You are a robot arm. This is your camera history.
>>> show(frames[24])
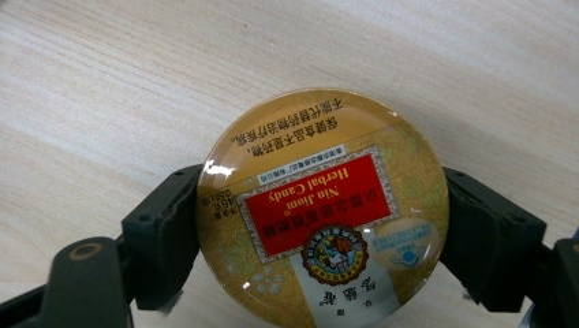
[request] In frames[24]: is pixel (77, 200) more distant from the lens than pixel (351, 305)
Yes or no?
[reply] Yes
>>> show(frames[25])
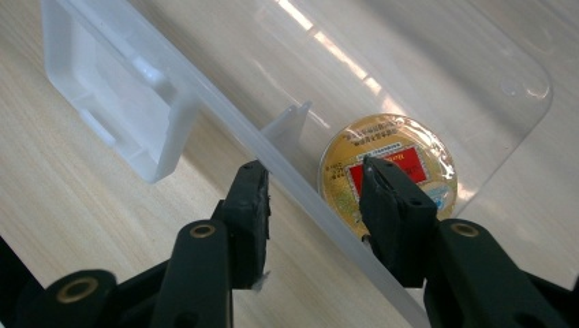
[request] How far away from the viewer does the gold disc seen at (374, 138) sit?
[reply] In this image, the depth of the gold disc seen at (374, 138) is roughly 6.0 inches.
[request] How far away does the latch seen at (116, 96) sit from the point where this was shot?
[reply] The latch seen at (116, 96) lies at roughly 4.5 inches from the camera.
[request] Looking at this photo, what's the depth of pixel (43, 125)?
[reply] Pixel (43, 125) lies at roughly 6.8 inches from the camera.
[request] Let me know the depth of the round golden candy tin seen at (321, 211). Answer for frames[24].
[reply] From where the picture was taken, the round golden candy tin seen at (321, 211) is about 3.3 inches away.
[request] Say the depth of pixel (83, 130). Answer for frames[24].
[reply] The camera is separated from pixel (83, 130) by 4.1 inches.
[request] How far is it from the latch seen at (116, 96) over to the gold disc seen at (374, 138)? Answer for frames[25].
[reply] Measured in 3D, the distance from the latch seen at (116, 96) to the gold disc seen at (374, 138) is 4.6 inches.
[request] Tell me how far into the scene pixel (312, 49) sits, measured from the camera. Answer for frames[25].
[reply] Pixel (312, 49) is at a depth of 7.4 inches.
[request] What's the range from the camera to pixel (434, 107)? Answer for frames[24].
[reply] Measured from the camera, pixel (434, 107) is 3.9 inches away.
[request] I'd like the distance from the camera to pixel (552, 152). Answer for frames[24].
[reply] The distance between the lens and pixel (552, 152) is 4.0 inches.
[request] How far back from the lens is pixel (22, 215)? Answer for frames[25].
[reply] Along the camera's viewing axis, pixel (22, 215) is 6.5 inches out.
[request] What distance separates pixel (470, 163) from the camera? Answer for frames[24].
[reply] Pixel (470, 163) appears at a camera distance of 4.0 inches.
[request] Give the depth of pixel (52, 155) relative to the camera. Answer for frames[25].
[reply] Relative to the camera, pixel (52, 155) sits at a depth of 6.7 inches.
